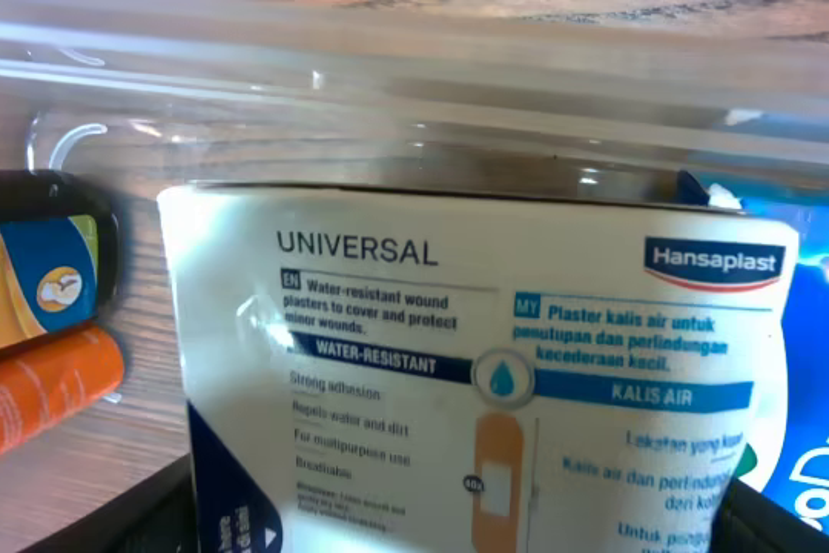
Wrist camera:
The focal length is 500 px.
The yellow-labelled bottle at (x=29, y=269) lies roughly 5.4 inches from the fingertips.
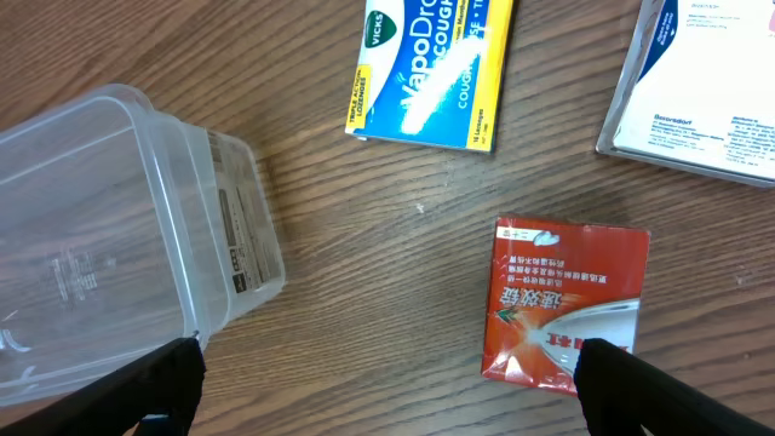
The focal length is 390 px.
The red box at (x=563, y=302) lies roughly 5.3 inches from the fingertips.
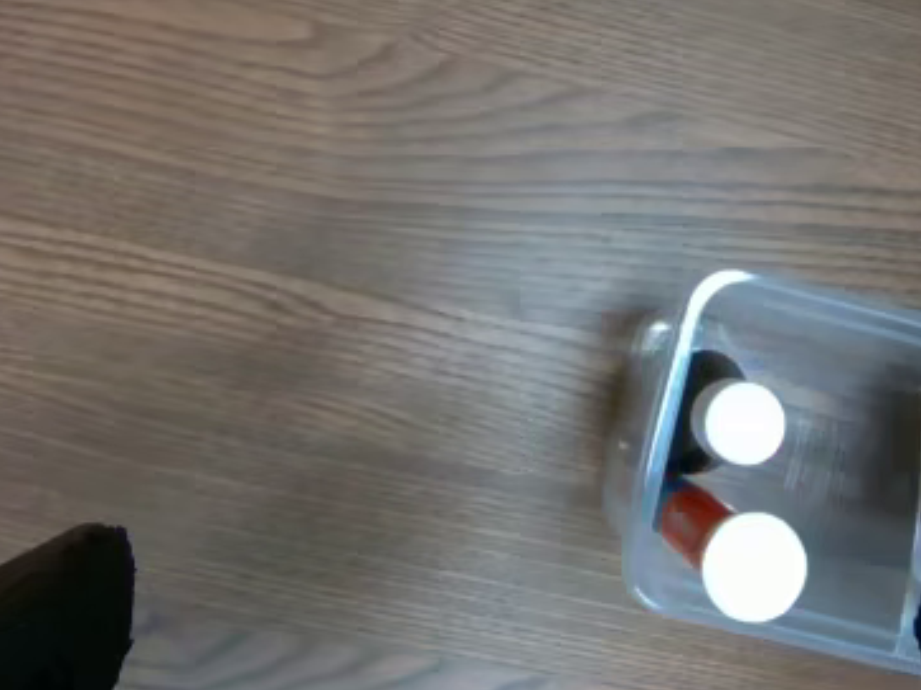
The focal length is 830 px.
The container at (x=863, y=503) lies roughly 14.6 inches from the fingertips.
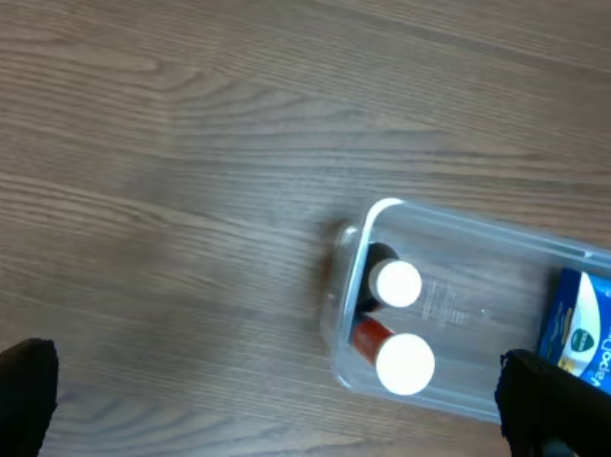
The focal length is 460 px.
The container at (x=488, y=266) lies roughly 15.0 inches from the fingertips.
